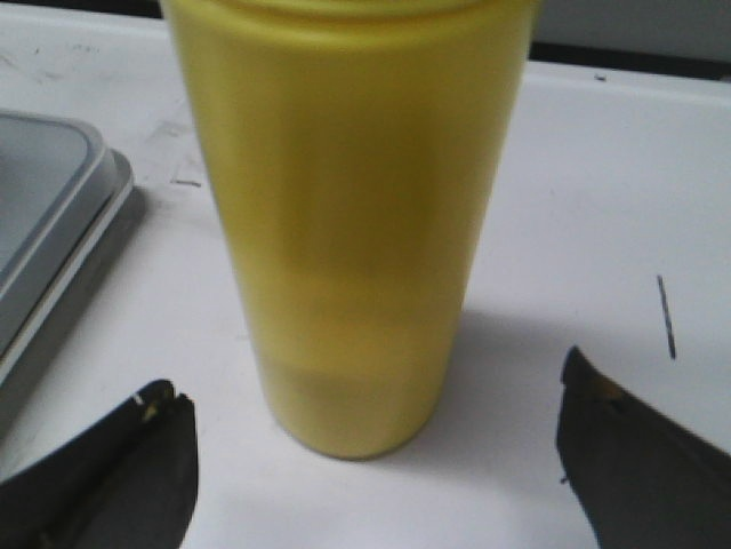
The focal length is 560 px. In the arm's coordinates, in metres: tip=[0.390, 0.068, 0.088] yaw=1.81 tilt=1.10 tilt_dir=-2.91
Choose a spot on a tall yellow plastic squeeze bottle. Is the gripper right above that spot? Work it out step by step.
Tall yellow plastic squeeze bottle: at (351, 117)
Spot straight below the gripper: (374, 531)
Offset right in the picture ~ -0.004 m
Offset up in the picture ~ 0.018 m
Picture right, in the arm's axes = (cos(yaw), sin(yaw)) = (cos(1.81), sin(1.81)) = (-0.237, 0.972)
Picture up, in the arm's axes = (-sin(yaw), cos(yaw)) = (-0.972, -0.237)
Move = offset right * picture right + offset up * picture up = -0.004 * (-0.237, 0.972) + 0.018 * (-0.972, -0.237) = (-0.017, -0.008) m
Target = tip + move = (0.390, 0.068) + (-0.017, -0.008) = (0.373, 0.060) m
Length of the move = sqrt((-0.017)**2 + (-0.008)**2) = 0.019 m
Lined up (within 0.02 m)? 0.019 < 0.02, so yes
